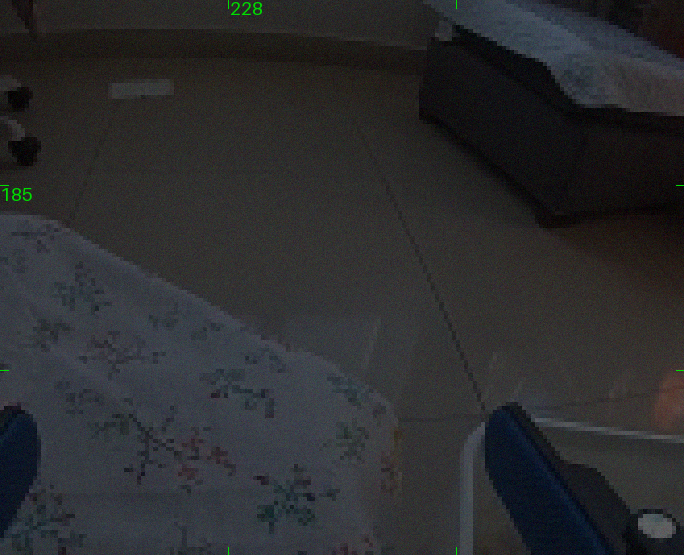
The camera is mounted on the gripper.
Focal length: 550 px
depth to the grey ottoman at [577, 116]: 0.924 m
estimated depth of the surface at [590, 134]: 0.910 m
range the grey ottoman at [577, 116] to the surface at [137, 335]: 0.880 m
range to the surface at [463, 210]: 1.050 m
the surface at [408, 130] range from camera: 1.317 m
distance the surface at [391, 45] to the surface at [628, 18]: 0.781 m
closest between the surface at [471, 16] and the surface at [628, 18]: The surface at [471, 16]
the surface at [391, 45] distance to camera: 1.650 m
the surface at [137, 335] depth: 0.355 m
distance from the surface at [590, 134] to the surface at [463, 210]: 0.290 m
